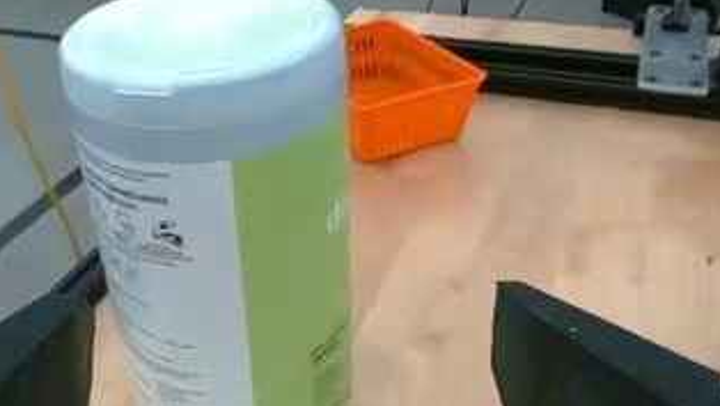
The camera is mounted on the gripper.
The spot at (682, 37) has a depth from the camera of 69.7cm.
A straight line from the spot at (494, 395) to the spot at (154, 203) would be 22.8cm long.
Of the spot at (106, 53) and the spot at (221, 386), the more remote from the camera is the spot at (221, 386).
